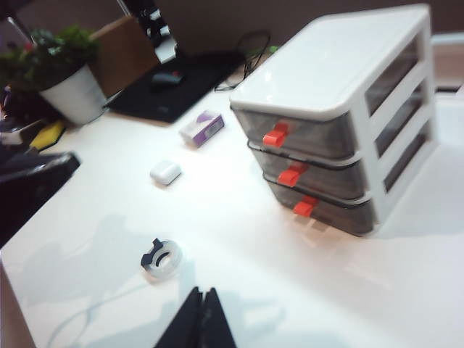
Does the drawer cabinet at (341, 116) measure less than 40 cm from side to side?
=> Yes.
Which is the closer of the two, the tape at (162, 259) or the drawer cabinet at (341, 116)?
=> The drawer cabinet.
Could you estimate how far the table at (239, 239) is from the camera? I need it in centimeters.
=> Approx. 40.2 cm.
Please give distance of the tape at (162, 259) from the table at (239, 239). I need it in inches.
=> Approx. 4.2 in.
